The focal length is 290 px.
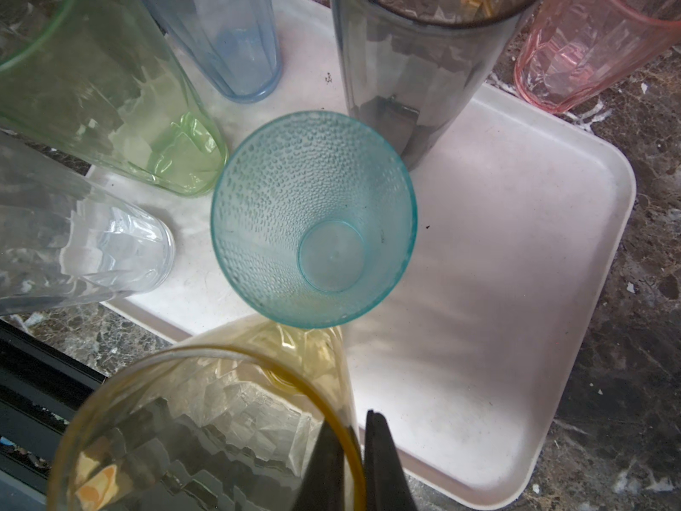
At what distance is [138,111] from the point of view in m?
0.141

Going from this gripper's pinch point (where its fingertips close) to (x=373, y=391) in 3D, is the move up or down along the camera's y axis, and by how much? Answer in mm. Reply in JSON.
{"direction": "down", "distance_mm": 42}

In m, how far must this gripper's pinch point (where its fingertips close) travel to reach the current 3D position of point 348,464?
0.017

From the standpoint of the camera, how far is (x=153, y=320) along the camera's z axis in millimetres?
223

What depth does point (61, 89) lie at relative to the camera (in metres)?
0.109

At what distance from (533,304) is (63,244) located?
0.292 metres

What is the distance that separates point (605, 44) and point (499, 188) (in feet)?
0.305

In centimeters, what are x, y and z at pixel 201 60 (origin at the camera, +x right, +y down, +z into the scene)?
(-9.1, -11.9, 19.4)

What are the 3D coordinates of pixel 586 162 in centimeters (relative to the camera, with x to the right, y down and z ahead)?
(19.8, -6.9, 22.4)

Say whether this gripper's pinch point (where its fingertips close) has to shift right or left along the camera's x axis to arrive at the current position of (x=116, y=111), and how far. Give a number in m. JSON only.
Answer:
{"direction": "left", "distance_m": 0.102}

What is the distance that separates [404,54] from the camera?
0.334ft

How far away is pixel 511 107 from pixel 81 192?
0.955ft

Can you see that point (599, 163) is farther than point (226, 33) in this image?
Yes

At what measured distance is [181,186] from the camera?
0.683 ft

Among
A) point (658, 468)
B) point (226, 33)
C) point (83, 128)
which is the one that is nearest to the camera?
point (83, 128)

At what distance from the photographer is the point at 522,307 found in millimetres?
213

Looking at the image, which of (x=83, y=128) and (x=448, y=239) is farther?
(x=448, y=239)

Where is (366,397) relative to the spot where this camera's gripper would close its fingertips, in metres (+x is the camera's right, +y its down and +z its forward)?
(0.016, 0.046, 0.117)

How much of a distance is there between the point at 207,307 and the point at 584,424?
0.298 metres

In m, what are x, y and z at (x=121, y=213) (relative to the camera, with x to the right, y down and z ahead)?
(-0.131, -0.023, 0.177)

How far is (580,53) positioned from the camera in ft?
0.570

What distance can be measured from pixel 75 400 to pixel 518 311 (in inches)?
13.54

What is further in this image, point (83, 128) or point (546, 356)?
point (546, 356)

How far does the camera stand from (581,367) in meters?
0.210

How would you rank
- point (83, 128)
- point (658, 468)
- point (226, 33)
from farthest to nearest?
point (658, 468) > point (226, 33) > point (83, 128)

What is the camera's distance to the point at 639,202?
22.3 cm
